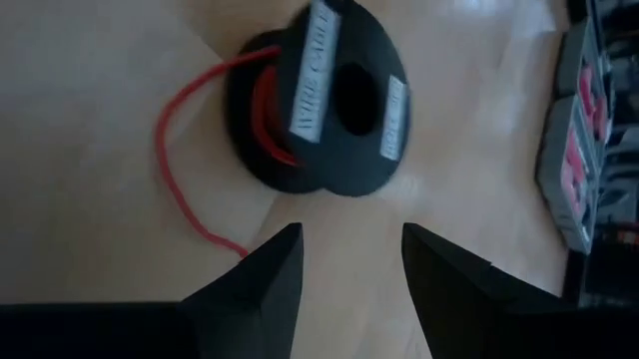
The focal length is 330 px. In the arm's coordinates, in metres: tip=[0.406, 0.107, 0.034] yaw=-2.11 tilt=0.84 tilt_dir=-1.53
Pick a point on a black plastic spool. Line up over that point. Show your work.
Black plastic spool: at (344, 168)
Where the gripper would land: (289, 229)
Gap right in the picture: about -0.002 m
Gap up in the picture: about 0.023 m
Picture right, in the arm's axes = (cos(yaw), sin(yaw)) = (cos(-2.11), sin(-2.11)) = (-0.513, -0.858)
Picture up, in the arm's axes = (-sin(yaw), cos(yaw)) = (0.858, -0.513)
Move = gap right * picture right + gap up * picture up = -0.002 * (-0.513, -0.858) + 0.023 * (0.858, -0.513) = (0.021, -0.010) m
New position = tip + move = (0.406, 0.107) + (0.021, -0.010) = (0.427, 0.097) m
Distance to move = sqrt(0.021^2 + (-0.010)^2) = 0.023 m
Lined up already (within 0.02 m)? 0.023 >= 0.02, so no
